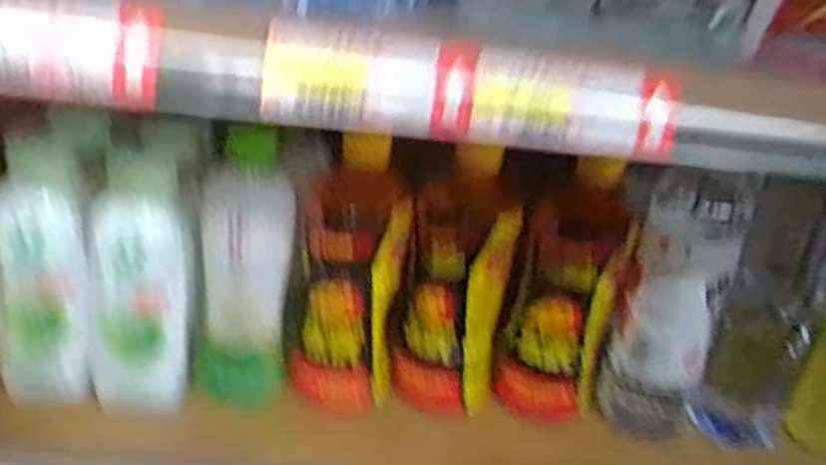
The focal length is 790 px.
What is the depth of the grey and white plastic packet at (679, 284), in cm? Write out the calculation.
Edges: (704, 169), (627, 430)
Physical size ≈ 17.9 cm
Apparent size = √((704 − 627)² + (430 − 169)²) = 272 px
Distance from the camera = focal length × physical size ÷ apparent size = 790 × 17.9 ÷ 272 = 52.0 cm
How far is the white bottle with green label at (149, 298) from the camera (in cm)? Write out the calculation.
Edges: (142, 150), (142, 413)
Physical size ≈ 16.3 cm
Apparent size = 413 − 150 = 263 px
Distance from the camera = focal length × physical size ÷ apparent size = 790 × 16.3 ÷ 263 = 49.0 cm
